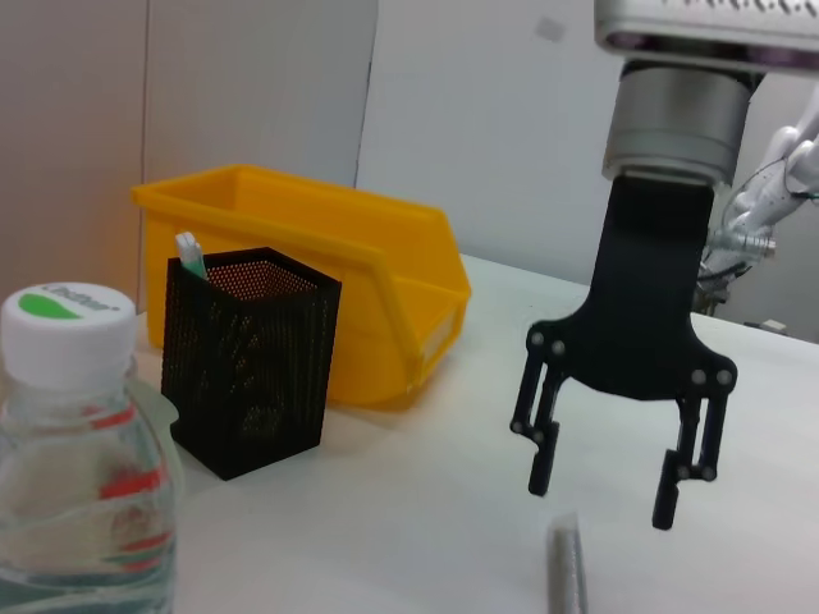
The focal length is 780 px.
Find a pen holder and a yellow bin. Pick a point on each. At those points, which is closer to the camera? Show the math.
Pen holder: at (248, 331), depth ~ 40.9 cm
Yellow bin: at (351, 246), depth ~ 48.4 cm
Compare the depths: 40.9 < 48.4
Closer: pen holder
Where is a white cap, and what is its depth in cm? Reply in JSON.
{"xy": [67, 333], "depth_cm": 19.1}
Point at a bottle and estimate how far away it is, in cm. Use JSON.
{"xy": [86, 491], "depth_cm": 21.4}
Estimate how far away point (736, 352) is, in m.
0.756
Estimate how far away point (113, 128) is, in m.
0.549
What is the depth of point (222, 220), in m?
0.511
